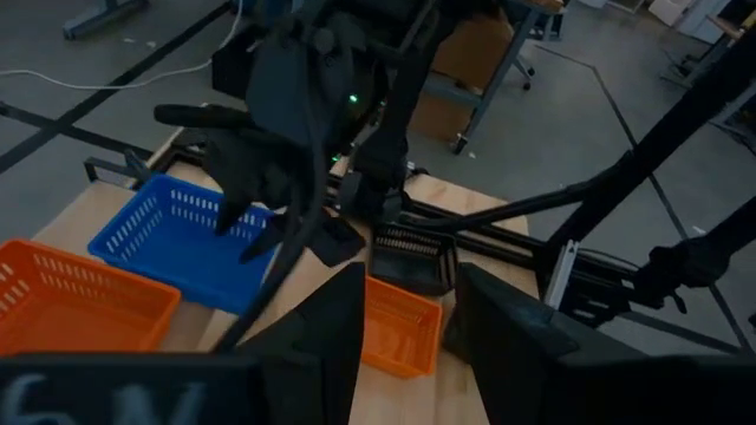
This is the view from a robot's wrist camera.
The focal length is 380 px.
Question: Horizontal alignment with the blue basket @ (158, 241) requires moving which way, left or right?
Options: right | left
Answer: left

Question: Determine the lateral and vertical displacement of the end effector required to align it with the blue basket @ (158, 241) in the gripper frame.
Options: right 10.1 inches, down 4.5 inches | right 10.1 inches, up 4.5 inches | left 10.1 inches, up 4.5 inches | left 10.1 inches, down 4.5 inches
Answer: left 10.1 inches, down 4.5 inches

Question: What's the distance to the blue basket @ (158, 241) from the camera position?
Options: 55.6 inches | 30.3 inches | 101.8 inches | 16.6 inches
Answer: 16.6 inches

